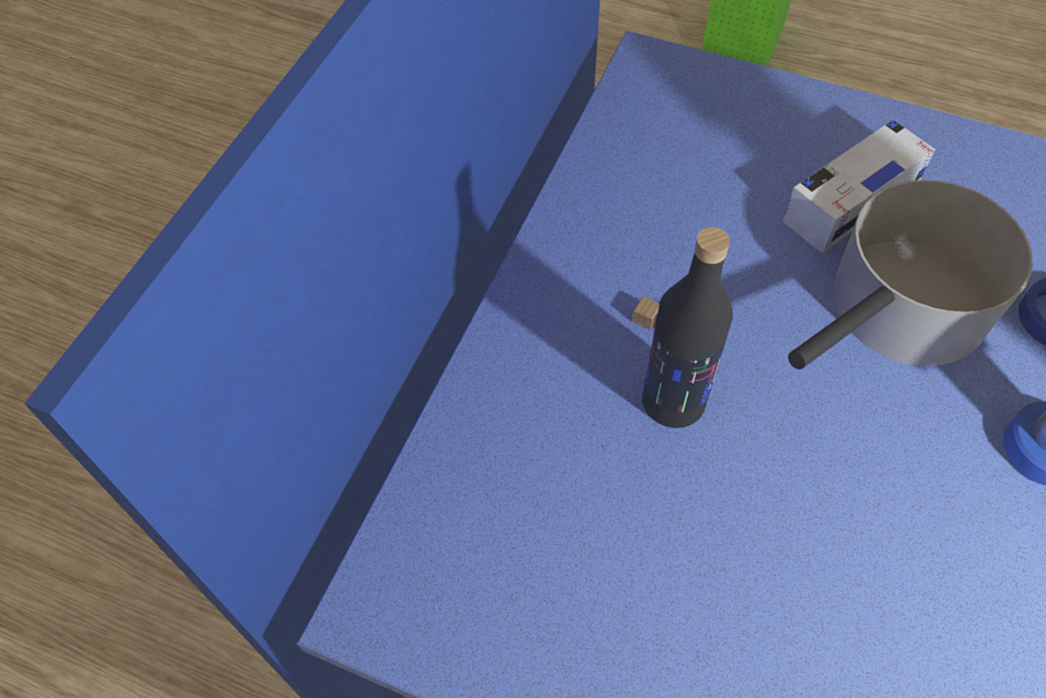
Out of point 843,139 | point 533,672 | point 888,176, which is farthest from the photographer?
point 843,139

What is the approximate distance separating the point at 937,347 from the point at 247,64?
86.15 inches

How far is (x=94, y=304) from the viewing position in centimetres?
224.5

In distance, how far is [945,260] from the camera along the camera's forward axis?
122.7cm

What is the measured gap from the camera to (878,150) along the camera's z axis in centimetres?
124.4

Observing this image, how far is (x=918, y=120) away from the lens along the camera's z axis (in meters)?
1.37

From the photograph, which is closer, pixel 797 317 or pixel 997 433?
pixel 997 433

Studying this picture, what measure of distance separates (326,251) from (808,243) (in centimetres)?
68.1

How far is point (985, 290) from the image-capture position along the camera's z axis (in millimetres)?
1193

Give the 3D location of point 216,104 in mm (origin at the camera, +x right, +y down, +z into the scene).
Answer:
(-848, -676, 2606)

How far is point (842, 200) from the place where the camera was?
119.9 centimetres

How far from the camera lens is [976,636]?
97.1cm

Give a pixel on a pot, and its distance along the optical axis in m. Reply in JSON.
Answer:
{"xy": [928, 266], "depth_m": 1.221}

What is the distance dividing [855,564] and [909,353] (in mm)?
275

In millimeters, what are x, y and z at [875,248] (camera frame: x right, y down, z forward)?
(463, -131, 1238)

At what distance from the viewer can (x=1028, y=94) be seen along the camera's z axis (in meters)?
2.58

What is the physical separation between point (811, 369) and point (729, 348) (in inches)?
3.95

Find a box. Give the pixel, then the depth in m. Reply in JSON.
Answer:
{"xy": [854, 183], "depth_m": 1.214}

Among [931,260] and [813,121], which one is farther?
[813,121]
